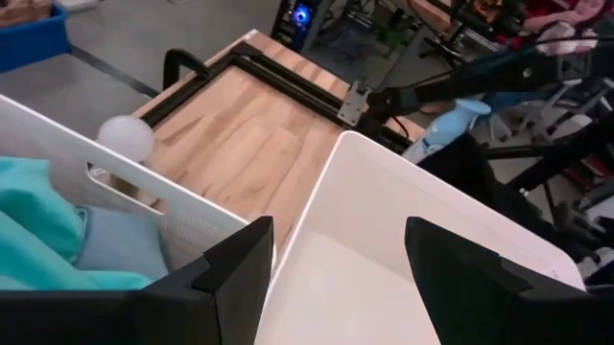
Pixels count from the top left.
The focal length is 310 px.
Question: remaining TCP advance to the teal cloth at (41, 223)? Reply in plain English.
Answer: Along the gripper's pointing direction, the teal cloth at (41, 223) lies ahead of the fingertips by 7.6 centimetres.

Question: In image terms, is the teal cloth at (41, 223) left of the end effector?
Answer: yes

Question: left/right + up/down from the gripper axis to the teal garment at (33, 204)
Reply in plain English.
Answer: The sideways and vertical offset from the gripper's axis to the teal garment at (33, 204) is 18.4 centimetres to the left and 2.8 centimetres down.

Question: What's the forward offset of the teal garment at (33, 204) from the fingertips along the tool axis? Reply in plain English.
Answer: Along where the gripper points, the separation between its tips and the teal garment at (33, 204) is 7.7 centimetres.

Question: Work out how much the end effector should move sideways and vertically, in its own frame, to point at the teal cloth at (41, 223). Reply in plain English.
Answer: The alignment correction needed for the teal cloth at (41, 223) in gripper coordinates is 18.2 centimetres to the left and 4.1 centimetres down.

